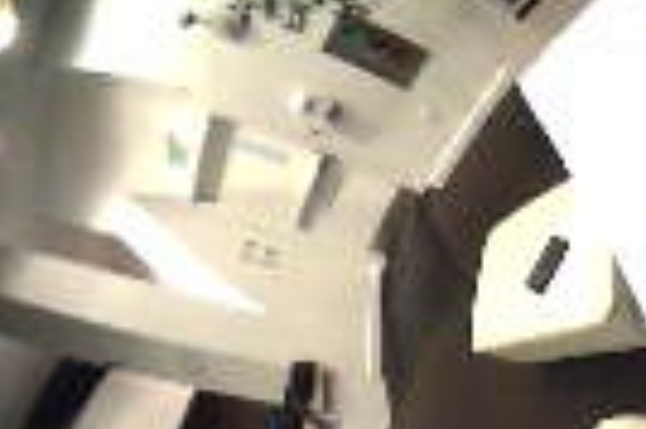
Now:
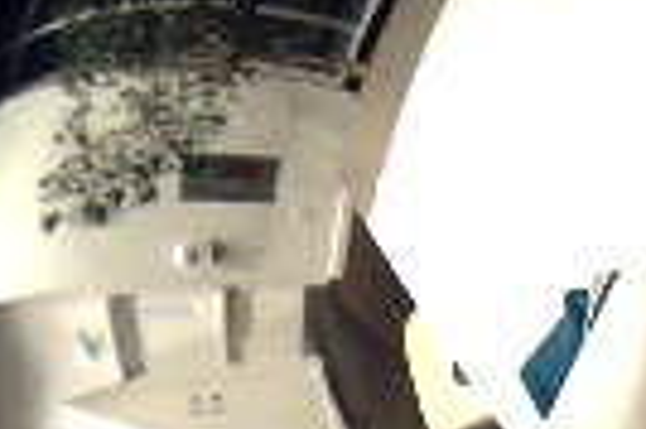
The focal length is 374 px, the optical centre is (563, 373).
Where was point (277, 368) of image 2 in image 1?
[339, 250]
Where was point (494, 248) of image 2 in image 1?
out of view
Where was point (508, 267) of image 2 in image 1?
out of view
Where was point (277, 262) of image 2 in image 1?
[386, 147]
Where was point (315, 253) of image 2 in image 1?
[426, 154]
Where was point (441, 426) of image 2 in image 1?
[483, 339]
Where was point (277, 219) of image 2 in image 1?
[403, 107]
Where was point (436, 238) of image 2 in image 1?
[610, 78]
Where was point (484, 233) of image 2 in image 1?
out of view
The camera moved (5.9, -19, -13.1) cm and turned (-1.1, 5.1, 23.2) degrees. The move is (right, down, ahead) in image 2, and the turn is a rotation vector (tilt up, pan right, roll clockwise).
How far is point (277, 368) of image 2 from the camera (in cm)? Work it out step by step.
Same point in image 1: (339, 250)
Lens distortion: too large to triangulate
Depth by eye ~ 296.0 cm
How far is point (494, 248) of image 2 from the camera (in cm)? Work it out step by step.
Same point in image 1: out of view, so can't triangulate
Depth by eye ~ 45.8 cm
